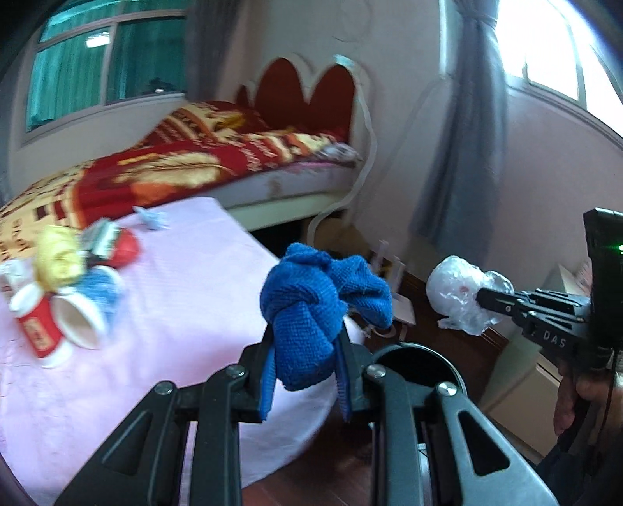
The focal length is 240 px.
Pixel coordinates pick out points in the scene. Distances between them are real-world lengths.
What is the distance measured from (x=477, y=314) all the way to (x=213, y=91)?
2251 millimetres

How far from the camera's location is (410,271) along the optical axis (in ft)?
3.272

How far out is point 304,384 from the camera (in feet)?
0.320

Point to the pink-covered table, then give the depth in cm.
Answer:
(163, 295), 25.6 cm

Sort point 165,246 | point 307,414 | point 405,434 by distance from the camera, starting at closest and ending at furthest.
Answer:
1. point 405,434
2. point 307,414
3. point 165,246

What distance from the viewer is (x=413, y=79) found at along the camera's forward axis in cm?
65.9

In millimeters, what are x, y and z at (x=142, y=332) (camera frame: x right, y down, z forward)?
(-174, 73, 205)

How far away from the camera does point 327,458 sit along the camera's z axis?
43.4 cm

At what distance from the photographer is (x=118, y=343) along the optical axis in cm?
18.6

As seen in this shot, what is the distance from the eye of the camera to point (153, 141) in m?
1.229

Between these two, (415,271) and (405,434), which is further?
(415,271)

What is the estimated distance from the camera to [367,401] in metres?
0.065

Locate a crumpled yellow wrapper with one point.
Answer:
[60, 257]

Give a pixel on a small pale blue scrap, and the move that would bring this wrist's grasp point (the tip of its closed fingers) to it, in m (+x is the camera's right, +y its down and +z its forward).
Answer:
(151,220), offset (-0.294, -0.122, 0.255)

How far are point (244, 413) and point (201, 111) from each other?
1674mm

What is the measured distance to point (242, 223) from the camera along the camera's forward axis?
0.775 m

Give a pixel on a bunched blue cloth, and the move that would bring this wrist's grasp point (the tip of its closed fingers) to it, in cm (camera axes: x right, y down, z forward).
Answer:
[323, 303], offset (0.9, -1.8, -2.7)

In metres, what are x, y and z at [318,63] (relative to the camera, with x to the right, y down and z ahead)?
(0.076, -1.107, 0.956)

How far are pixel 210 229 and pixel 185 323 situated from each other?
226 millimetres

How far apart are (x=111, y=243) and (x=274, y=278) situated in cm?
29.4

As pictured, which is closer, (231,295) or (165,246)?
(231,295)
